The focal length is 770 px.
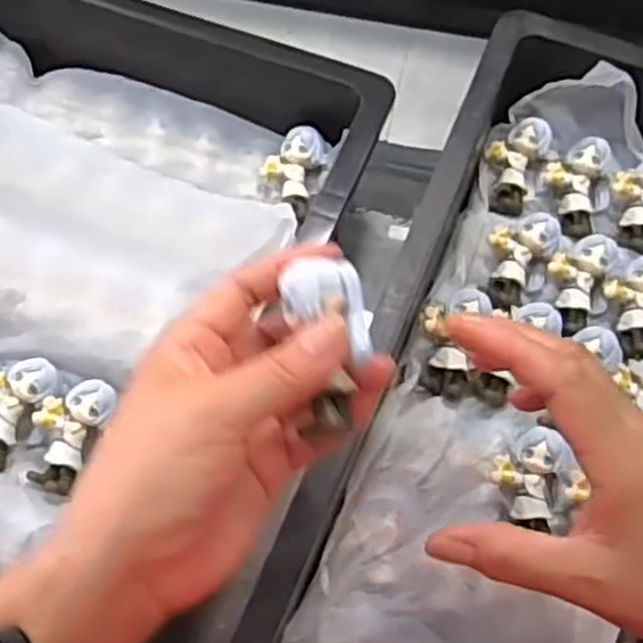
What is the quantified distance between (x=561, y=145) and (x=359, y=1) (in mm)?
203

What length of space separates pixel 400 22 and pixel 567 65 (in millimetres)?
177

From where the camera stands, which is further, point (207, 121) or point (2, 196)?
point (207, 121)

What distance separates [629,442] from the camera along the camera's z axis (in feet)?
0.898

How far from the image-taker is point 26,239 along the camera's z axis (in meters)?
0.444

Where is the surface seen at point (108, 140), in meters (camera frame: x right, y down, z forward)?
(-0.138, -0.113, 0.513)

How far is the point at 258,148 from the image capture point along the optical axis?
1.684 ft

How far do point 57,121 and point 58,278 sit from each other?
0.441 feet

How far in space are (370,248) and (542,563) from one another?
0.930 ft

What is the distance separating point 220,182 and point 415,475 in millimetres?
224

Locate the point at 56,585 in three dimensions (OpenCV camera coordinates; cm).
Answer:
(-7.7, 7.7, 21.5)

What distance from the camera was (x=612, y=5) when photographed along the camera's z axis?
57.6cm

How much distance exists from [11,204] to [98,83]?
0.376 ft

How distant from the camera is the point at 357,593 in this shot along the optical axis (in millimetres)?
391

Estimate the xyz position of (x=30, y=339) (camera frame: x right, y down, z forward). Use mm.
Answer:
(-160, 12, 423)

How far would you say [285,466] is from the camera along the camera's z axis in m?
0.280

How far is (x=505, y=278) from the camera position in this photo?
468mm

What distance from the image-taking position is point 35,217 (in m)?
0.458

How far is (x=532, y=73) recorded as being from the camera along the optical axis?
1.629 ft
